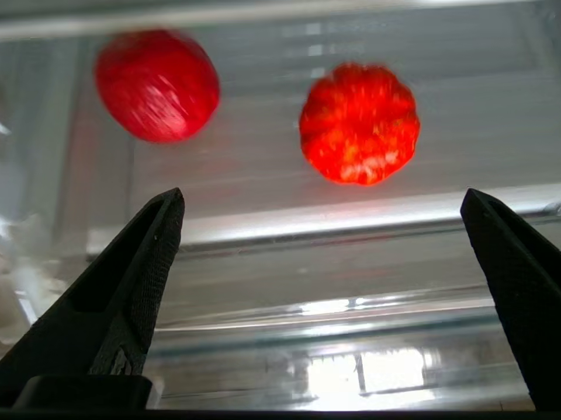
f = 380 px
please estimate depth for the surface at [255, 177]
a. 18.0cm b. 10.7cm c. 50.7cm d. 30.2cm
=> d
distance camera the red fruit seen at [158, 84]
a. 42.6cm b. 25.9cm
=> b
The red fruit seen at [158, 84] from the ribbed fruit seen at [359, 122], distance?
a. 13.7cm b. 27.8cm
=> a
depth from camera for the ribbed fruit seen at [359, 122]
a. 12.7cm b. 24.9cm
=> b
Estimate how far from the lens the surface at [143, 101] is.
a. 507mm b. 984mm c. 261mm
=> c
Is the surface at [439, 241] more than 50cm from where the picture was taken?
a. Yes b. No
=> b
